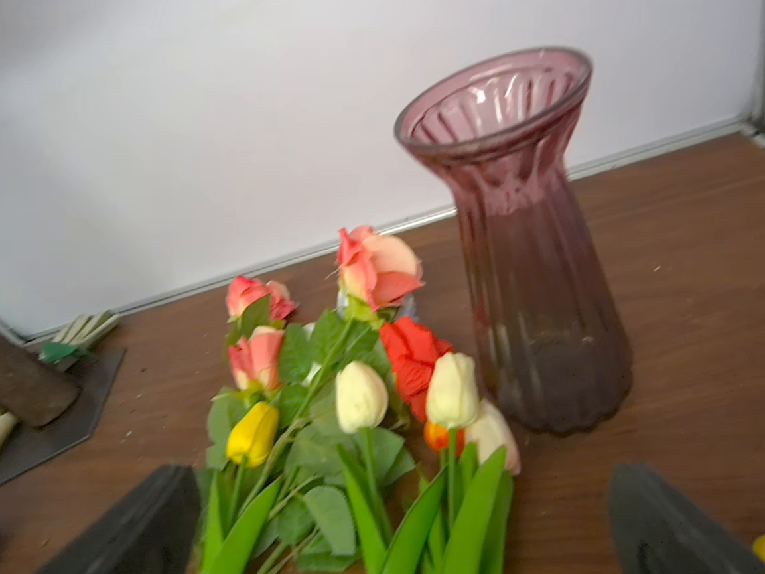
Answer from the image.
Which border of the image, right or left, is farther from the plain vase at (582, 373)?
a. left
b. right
a. left
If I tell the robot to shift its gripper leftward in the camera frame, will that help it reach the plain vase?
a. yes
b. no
b. no
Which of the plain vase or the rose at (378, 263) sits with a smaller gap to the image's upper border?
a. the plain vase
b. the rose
b. the rose
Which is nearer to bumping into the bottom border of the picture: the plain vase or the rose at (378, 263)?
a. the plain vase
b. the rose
a. the plain vase
